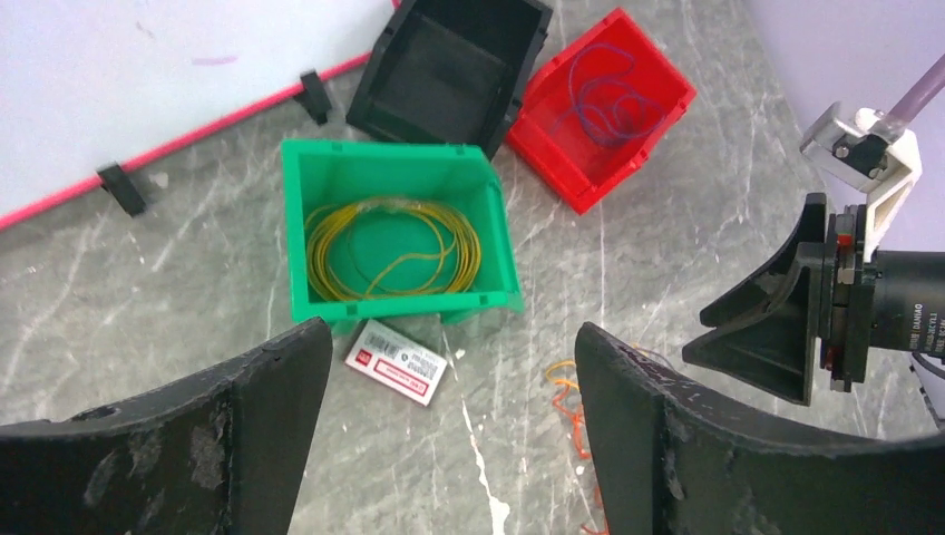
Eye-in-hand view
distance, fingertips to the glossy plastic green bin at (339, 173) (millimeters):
228
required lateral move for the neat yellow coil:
left
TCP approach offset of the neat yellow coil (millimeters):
211
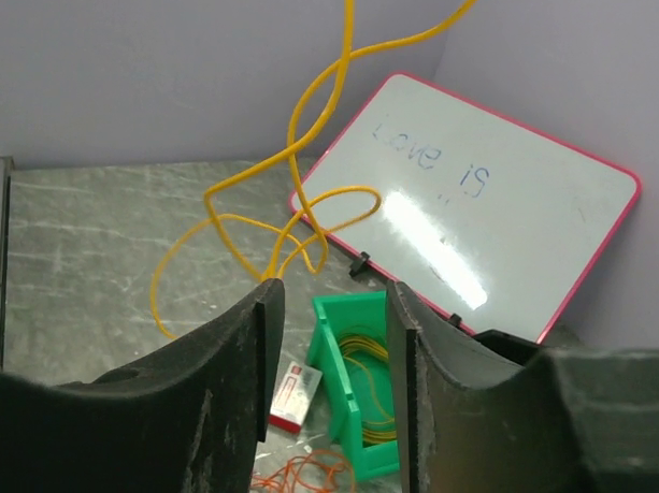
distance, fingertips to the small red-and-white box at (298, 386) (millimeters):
382
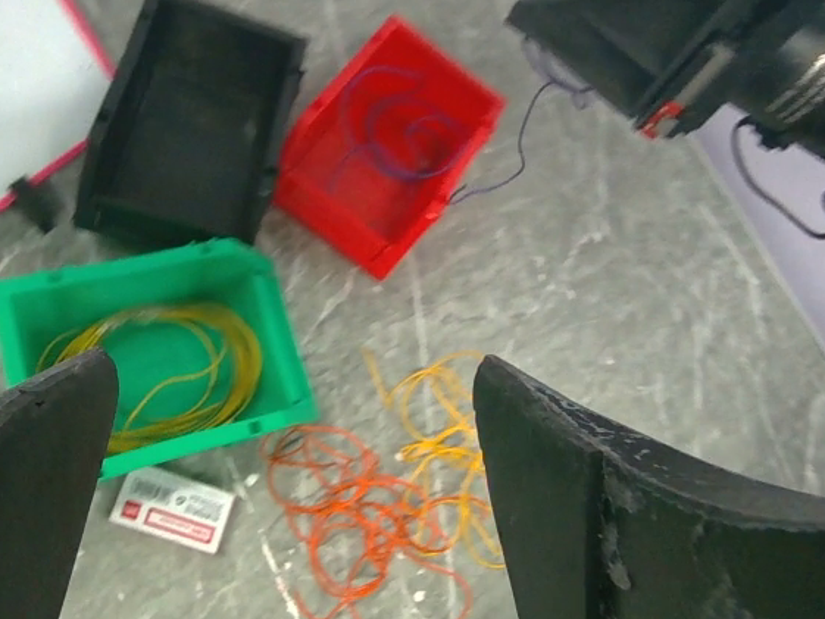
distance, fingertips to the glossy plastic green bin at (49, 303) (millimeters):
271
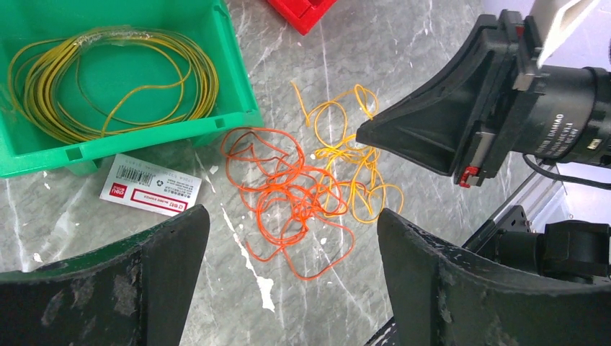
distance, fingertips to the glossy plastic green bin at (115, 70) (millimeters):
214
